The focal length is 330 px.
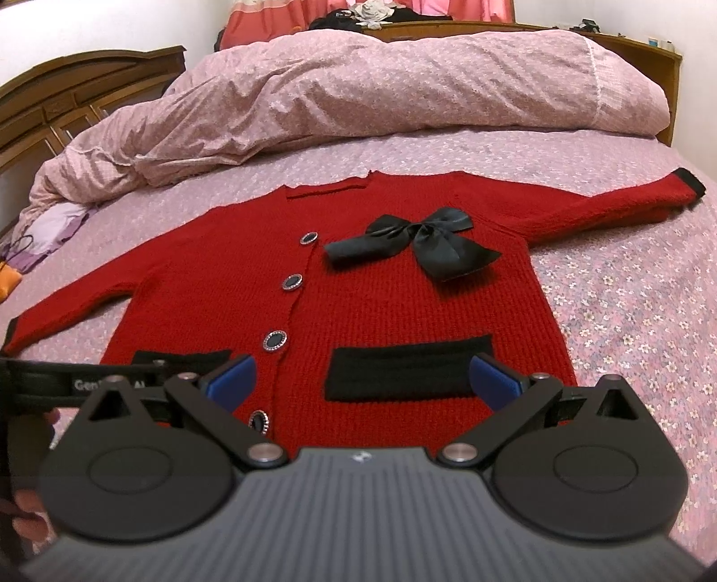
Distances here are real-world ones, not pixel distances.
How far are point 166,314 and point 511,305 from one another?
0.277 m

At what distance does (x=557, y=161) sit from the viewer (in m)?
0.461

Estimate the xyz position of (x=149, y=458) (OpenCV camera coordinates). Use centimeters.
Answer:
(-4.1, 3.5, 4.6)

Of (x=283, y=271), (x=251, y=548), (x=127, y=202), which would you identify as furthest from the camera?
(x=127, y=202)

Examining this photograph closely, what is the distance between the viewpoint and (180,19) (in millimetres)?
1596

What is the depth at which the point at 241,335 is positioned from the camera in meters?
0.222

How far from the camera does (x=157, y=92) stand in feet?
4.791

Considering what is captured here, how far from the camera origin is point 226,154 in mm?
634

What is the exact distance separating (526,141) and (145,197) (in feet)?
2.726

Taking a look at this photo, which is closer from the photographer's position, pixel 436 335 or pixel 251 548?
pixel 251 548

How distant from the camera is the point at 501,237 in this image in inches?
9.67

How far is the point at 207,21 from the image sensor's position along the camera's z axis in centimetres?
190.1

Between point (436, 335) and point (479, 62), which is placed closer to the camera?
point (436, 335)

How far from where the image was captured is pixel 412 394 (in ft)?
0.522

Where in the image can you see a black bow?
(416,244)

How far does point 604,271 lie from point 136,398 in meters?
0.305

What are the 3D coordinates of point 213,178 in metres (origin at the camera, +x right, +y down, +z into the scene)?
(-0.312, -0.201, 0.623)

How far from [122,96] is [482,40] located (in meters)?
1.681
